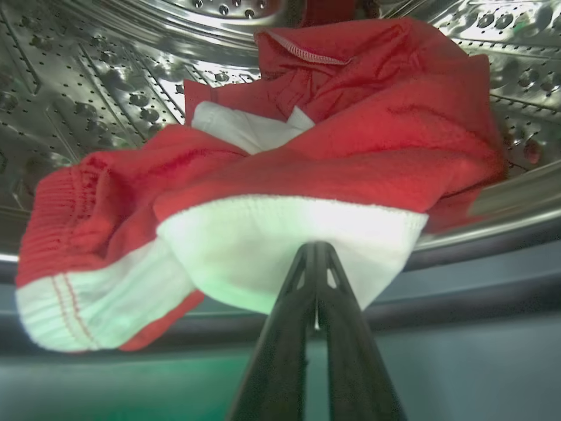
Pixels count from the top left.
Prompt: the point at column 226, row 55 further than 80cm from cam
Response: nope

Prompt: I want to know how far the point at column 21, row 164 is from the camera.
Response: about 20.8cm

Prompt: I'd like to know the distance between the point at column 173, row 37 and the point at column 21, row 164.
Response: about 19.8cm

